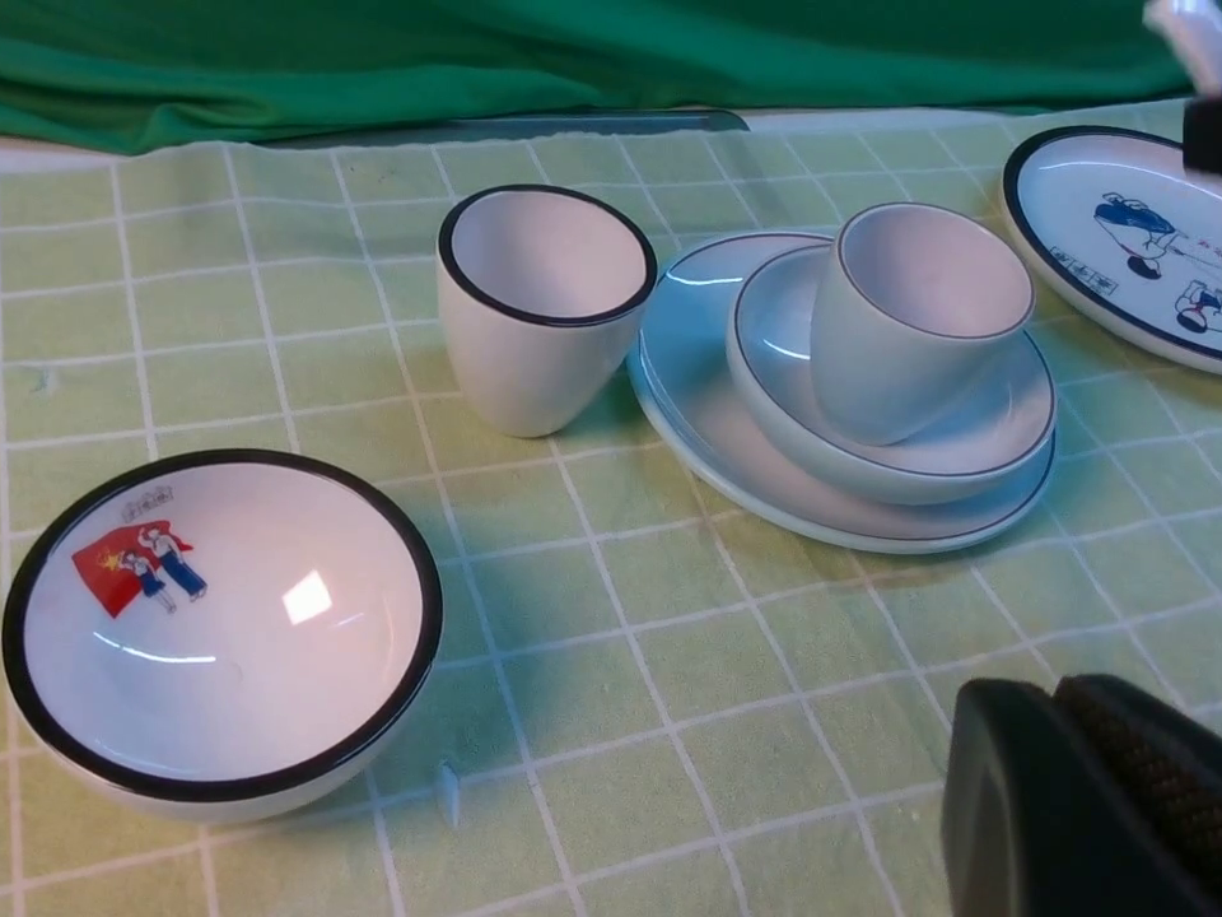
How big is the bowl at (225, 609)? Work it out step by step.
Real span ≈ 11.3 cm
Edges: (1, 636), (439, 636)
Span in the image = 439 - 1 = 438 px
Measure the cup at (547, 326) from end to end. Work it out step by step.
Real span ≈ 9.3 cm
Edges: (547, 186), (547, 434)
Span in the image = 434 - 186 = 248 px
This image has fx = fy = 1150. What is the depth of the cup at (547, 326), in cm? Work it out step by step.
Depth = focal length × real span / span in the image = 1150 × 9.3 / 248 = 43.1 cm
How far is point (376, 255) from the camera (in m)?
0.50
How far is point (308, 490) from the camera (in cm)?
35.6
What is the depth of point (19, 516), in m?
0.39
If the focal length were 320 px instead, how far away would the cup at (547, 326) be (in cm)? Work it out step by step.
Depth = focal length × real span / span in the image = 320 × 9.3 / 248 = 12.0 cm
